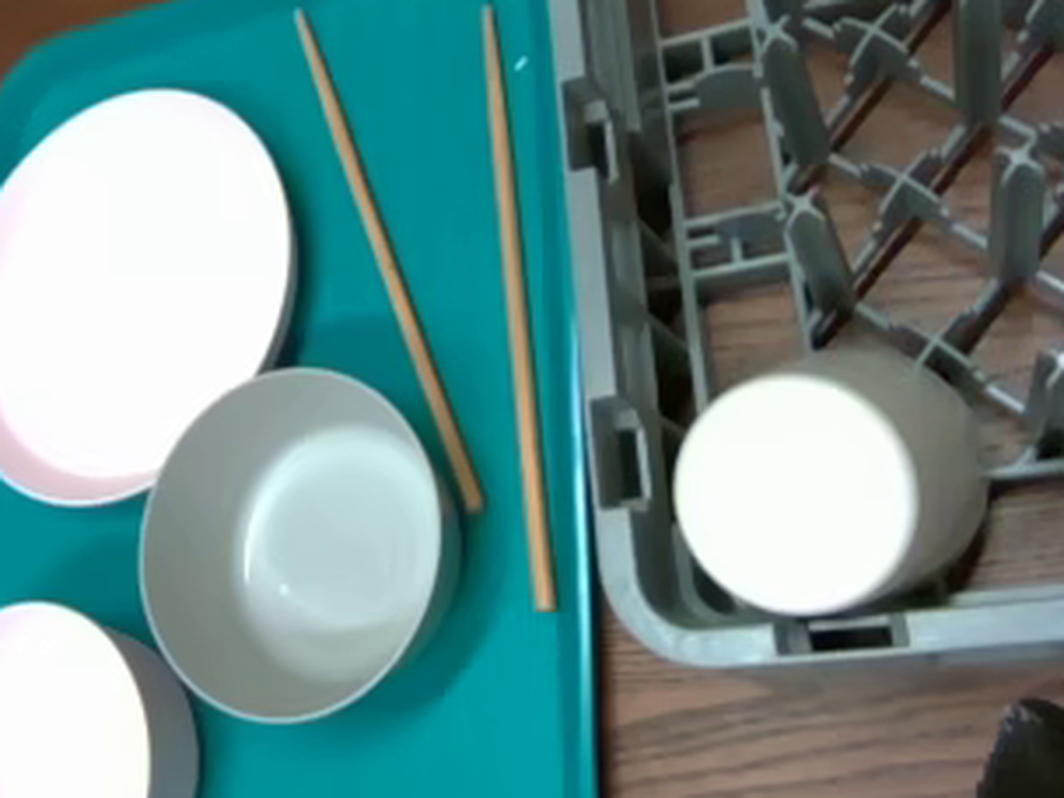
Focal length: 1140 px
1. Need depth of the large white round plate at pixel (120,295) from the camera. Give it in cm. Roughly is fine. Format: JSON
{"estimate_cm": 51}
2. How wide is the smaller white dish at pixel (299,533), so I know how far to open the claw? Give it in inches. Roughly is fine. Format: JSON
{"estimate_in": 5}
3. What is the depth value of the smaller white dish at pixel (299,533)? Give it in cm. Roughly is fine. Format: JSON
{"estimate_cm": 44}
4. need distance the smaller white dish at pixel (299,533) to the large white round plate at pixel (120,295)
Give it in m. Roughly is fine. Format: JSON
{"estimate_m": 0.15}
